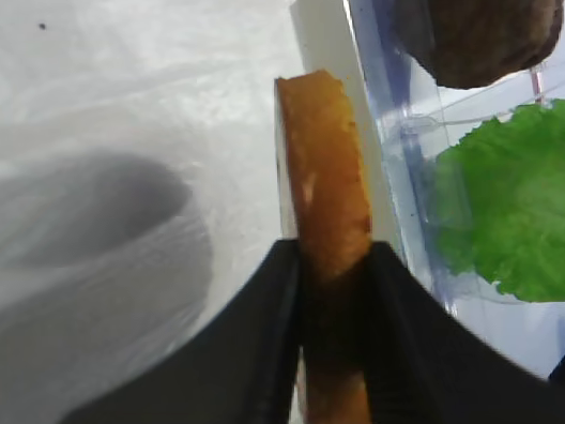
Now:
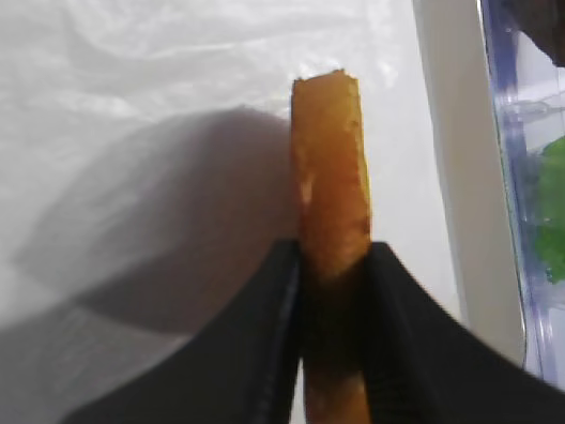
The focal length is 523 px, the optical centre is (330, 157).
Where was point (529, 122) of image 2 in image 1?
[422, 134]
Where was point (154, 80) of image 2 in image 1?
[36, 141]
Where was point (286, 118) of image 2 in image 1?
[172, 159]
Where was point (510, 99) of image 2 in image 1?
[406, 113]
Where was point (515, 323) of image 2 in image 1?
hidden
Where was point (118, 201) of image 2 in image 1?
[9, 252]
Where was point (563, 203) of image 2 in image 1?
[455, 206]
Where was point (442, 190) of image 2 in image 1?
hidden
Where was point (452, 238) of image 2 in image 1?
hidden
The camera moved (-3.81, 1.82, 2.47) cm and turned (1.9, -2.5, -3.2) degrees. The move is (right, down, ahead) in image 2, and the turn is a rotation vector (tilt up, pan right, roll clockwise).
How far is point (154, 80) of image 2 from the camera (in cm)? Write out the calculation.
Match in image 1: (36, 141)
Lens distortion: small
With the camera's turn undone = (36, 141) rotated by (-1.9, 2.5, 3.2) degrees = (66, 143)
Shift in x = 66 - 154 = -88 px
Pixels from centre = 66 - 330 = -264 px
Depth = (focal length * move right - pixels from centre * move ahead) / shift = (523 * (-3.81) - (-264) * 2.47) / (-88) = (-1992.63 - (-652.08)) / (-88) = -1340.55 / (-88) = 15.2 cm
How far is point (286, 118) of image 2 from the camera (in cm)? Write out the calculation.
Match in image 1: (172, 159)
Lens distortion: small
With the camera's turn undone = (172, 159) rotated by (-1.9, 2.5, 3.2) degrees = (196, 168)
Shift in x = 196 - 286 = -90 px
Pixels from centre = 196 - 330 = -134 px
Depth = (focal length * move right - pixels from centre * move ahead) / shift = (523 * (-3.81) - (-134) * 2.47) / (-90) = (-1992.63 - (-330.98)) / (-90) = -1661.65 / (-90) = 18.5 cm
